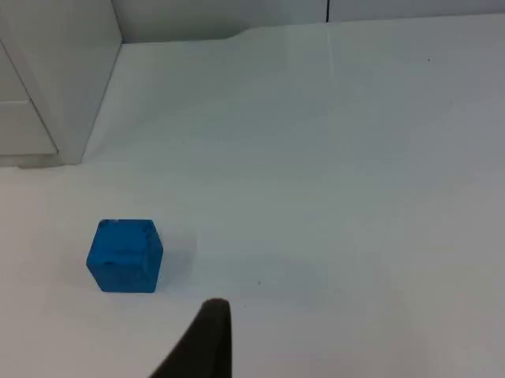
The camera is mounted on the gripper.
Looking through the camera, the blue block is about 41.9 centimeters away.
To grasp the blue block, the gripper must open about 7.2 centimeters.
